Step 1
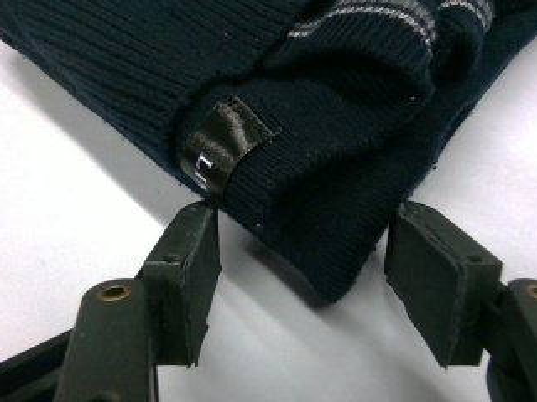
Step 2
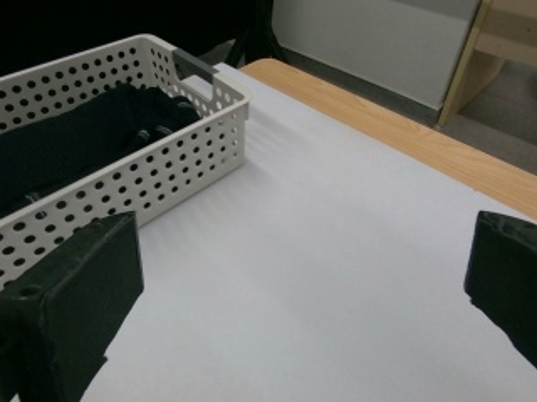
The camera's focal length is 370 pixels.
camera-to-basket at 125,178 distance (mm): 292
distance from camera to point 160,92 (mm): 430
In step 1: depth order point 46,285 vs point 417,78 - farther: point 46,285
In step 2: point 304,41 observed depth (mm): 1649
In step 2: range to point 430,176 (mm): 383
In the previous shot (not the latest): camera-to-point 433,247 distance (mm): 72
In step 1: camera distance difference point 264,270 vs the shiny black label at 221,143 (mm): 21
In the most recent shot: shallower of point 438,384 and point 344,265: point 438,384
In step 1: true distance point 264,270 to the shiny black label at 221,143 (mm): 42
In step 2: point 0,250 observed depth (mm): 250
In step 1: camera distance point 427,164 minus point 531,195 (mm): -21
